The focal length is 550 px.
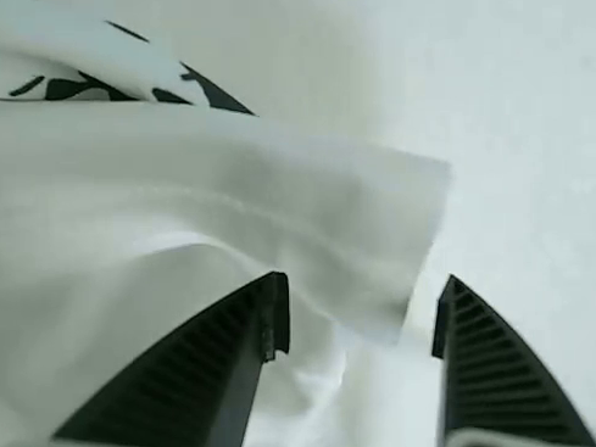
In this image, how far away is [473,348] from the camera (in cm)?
10.3

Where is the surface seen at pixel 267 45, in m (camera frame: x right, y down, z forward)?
(-0.008, -0.048, 0.148)

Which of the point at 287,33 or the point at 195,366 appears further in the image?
the point at 287,33

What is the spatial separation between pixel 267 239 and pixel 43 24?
81 mm

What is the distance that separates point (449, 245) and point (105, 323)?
0.103 metres

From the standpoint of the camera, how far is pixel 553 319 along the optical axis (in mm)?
170

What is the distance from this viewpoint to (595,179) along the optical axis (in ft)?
0.519

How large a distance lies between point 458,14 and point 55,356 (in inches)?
5.89

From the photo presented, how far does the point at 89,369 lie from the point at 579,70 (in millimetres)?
163

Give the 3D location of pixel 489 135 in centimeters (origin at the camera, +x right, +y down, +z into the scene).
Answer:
(5.4, -2.5, 15.4)

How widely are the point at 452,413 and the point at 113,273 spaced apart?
10.9 centimetres

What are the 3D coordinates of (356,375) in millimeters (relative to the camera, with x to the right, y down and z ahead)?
(18, 48, 175)

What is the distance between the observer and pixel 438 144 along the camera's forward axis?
0.508 ft

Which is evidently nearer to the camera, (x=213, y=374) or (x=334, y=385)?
(x=213, y=374)

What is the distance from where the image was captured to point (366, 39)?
0.484 feet

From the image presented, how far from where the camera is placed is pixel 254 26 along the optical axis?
0.147 m

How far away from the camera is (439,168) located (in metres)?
0.156

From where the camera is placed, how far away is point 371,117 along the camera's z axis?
15.3 cm

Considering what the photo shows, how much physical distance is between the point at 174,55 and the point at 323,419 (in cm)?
12.0

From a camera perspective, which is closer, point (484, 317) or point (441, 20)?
point (484, 317)

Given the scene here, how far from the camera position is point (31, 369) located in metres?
0.166
